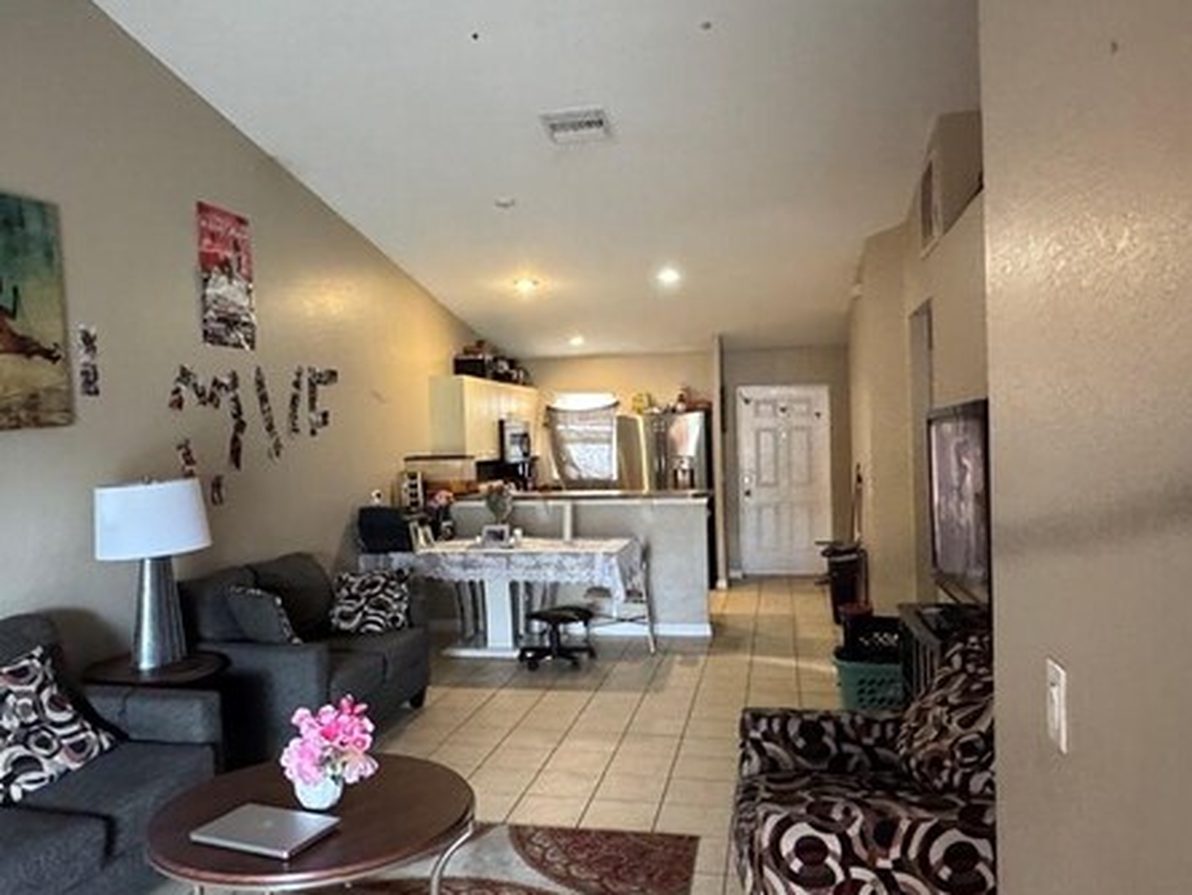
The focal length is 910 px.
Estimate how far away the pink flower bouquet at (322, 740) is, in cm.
239.3
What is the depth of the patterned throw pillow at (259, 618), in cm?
410.9
